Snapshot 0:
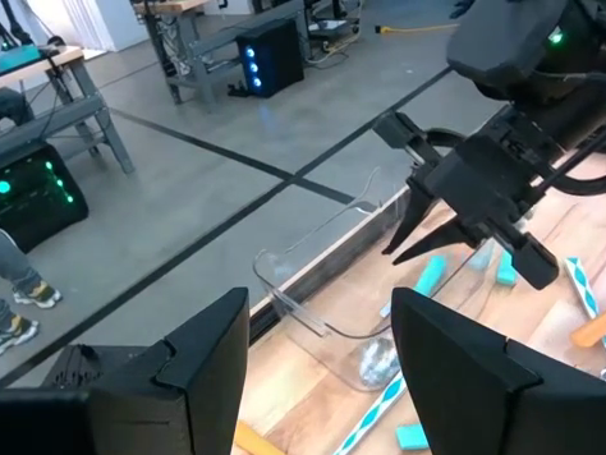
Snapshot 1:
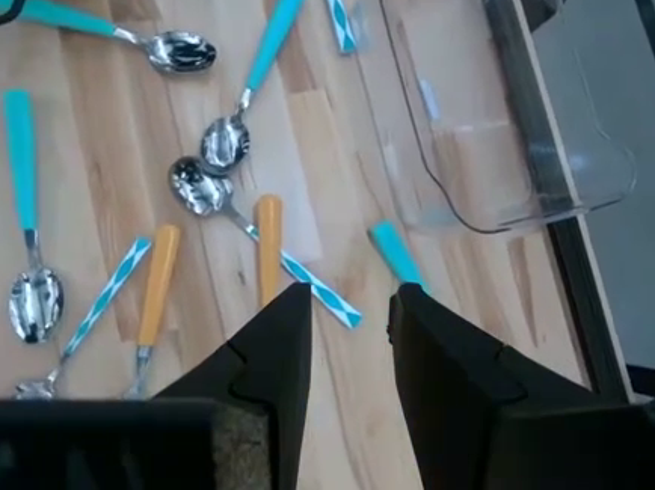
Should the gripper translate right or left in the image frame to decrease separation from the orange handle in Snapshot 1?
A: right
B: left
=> B
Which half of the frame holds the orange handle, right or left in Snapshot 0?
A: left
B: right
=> B
